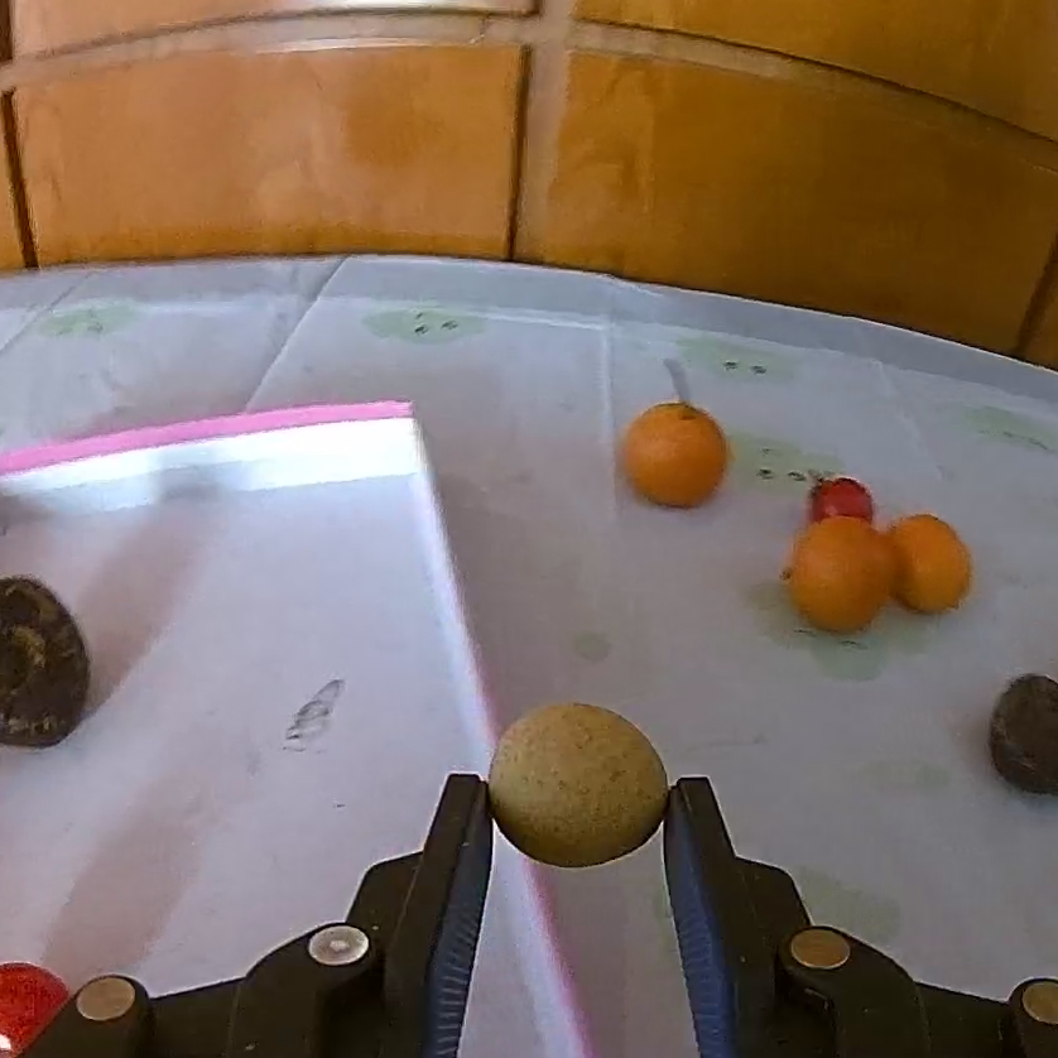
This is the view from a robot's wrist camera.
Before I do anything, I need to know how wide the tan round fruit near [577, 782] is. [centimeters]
around 2.7 cm
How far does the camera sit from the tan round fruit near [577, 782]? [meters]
around 0.109 m
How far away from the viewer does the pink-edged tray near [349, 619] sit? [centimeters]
around 23.2 cm
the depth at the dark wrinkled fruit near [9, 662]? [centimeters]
around 17.0 cm
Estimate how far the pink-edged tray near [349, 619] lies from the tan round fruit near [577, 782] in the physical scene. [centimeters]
around 14.2 cm
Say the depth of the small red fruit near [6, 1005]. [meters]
around 0.113 m
